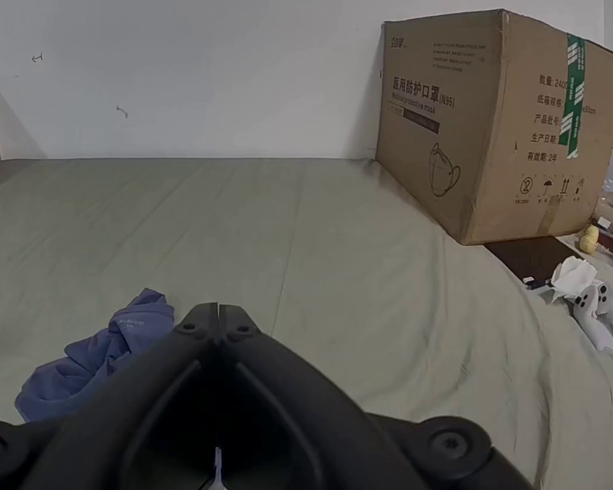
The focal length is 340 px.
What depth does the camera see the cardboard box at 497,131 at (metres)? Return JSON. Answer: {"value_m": 0.604}
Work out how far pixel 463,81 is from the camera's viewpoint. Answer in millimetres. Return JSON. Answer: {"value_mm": 659}
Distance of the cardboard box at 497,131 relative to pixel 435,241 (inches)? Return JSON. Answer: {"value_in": 10.4}
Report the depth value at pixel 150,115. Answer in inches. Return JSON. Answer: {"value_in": 39.2}
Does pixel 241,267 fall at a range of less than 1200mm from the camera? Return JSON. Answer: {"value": true}
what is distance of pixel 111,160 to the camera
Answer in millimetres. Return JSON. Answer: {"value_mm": 992}
